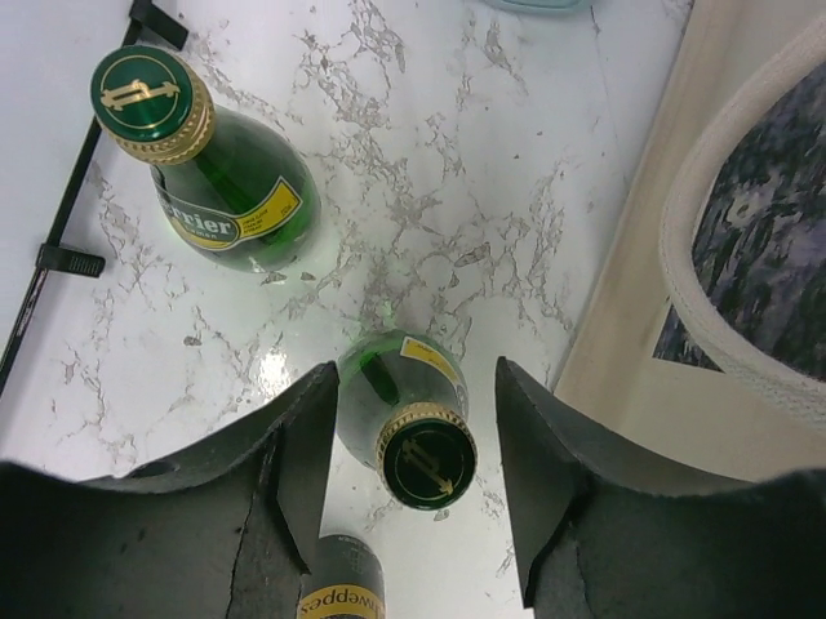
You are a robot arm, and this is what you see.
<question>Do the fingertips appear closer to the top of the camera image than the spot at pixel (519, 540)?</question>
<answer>yes</answer>
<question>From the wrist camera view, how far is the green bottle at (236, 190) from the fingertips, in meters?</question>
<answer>0.093 meters</answer>
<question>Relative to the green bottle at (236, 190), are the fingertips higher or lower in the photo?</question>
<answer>lower</answer>
